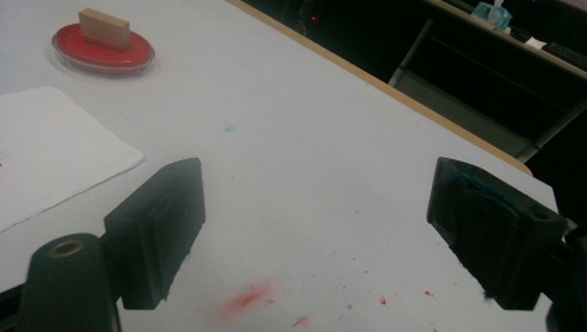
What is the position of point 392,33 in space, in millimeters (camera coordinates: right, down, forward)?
(552, -733, 1647)

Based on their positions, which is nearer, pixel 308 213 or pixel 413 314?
pixel 413 314

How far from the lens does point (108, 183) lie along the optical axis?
18.6cm

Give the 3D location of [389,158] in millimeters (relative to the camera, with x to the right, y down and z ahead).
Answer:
(103, -9, 318)

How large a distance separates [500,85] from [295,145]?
1.573 metres

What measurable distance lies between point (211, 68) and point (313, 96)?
122 mm

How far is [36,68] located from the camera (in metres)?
0.238

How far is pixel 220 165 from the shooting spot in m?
0.229

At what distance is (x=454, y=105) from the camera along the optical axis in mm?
1567

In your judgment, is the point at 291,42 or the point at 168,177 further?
the point at 291,42

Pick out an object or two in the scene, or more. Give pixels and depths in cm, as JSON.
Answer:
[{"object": "block", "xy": [104, 28], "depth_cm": 25.8}, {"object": "dish", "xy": [104, 49], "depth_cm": 26.4}]

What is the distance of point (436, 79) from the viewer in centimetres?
156.8

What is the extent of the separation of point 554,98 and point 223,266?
68.29 inches

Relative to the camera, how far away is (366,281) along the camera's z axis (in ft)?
0.644

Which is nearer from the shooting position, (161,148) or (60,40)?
(161,148)

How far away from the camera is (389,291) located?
7.76 inches

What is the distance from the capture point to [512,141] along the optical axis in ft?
4.876

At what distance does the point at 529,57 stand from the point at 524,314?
1153 mm
